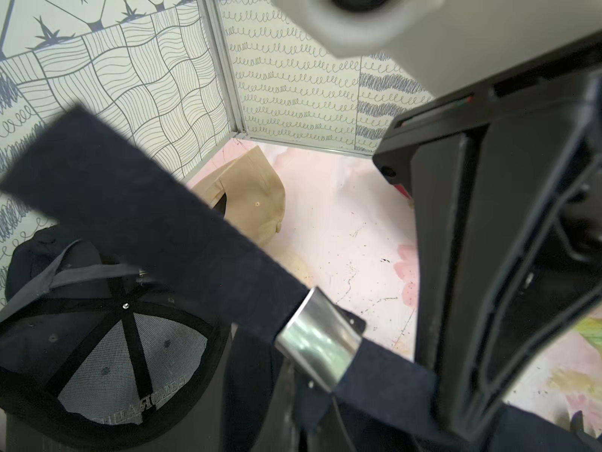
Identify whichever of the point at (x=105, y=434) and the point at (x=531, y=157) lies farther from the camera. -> The point at (x=105, y=434)
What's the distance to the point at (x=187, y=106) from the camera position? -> 567mm
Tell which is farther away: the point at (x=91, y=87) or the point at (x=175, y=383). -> The point at (x=91, y=87)
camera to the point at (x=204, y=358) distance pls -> 287mm
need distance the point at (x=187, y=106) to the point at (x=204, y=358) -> 503mm
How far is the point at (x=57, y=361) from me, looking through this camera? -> 270mm
